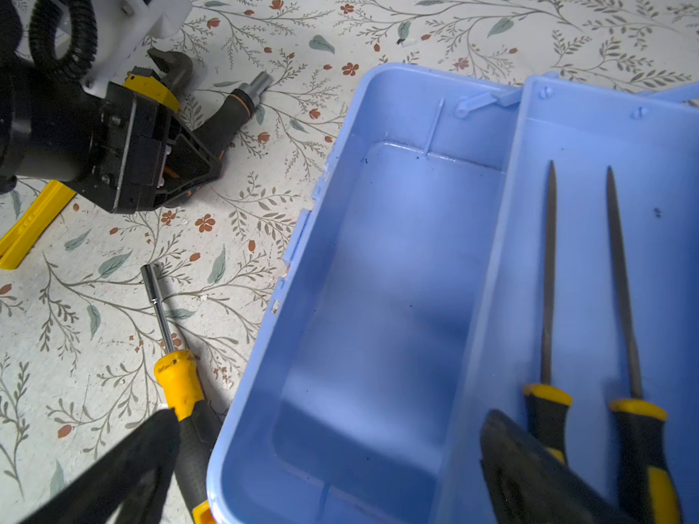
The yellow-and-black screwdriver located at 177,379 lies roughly 6.1 inches from the fingertips.
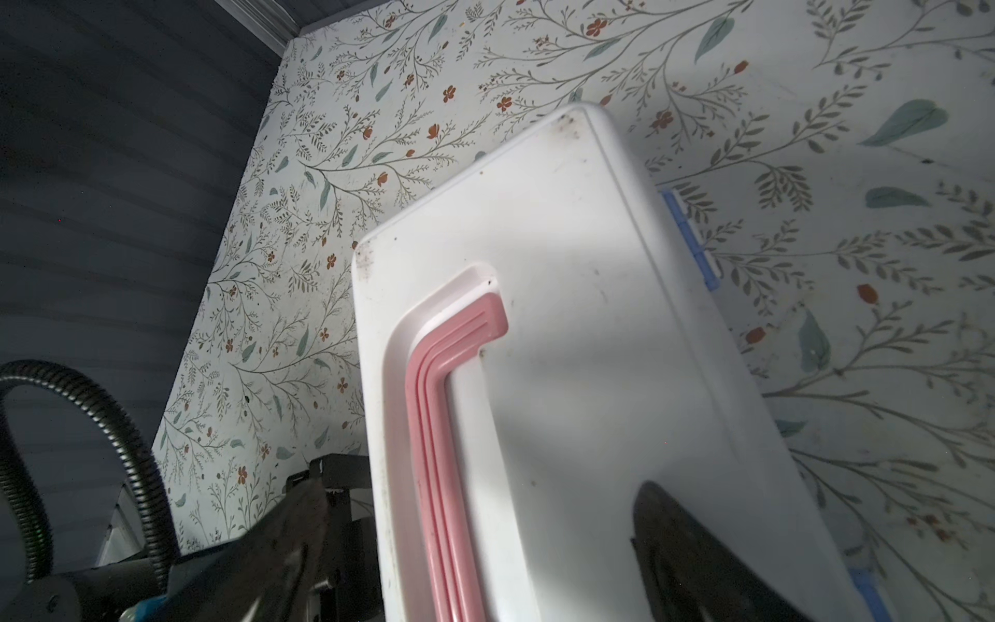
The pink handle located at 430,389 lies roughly 2.2 inches from the fingertips.
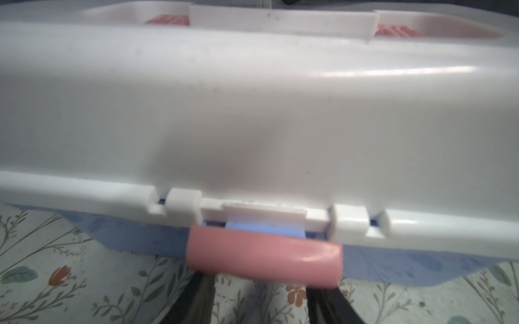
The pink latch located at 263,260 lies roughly 1.7 inches from the fingertips.
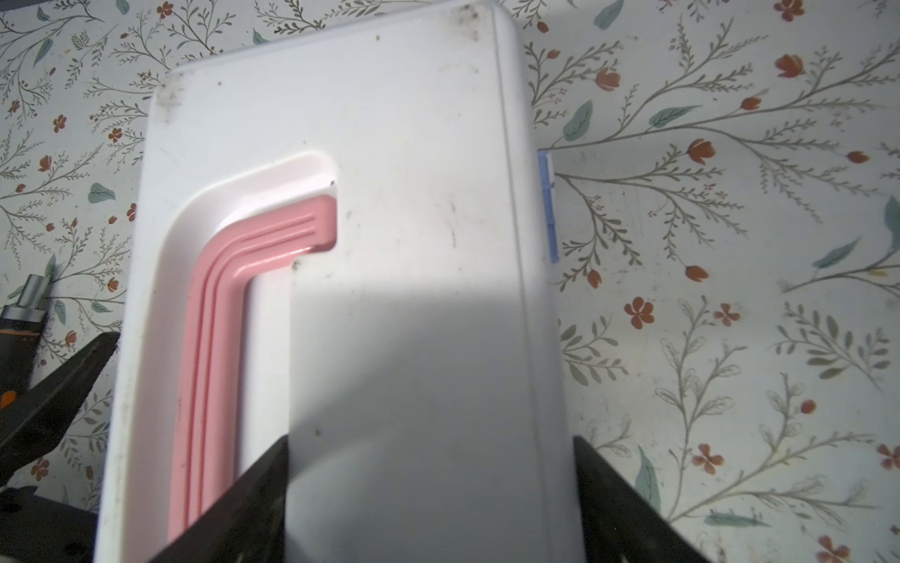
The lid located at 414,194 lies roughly 2.8 inches from the fingertips.
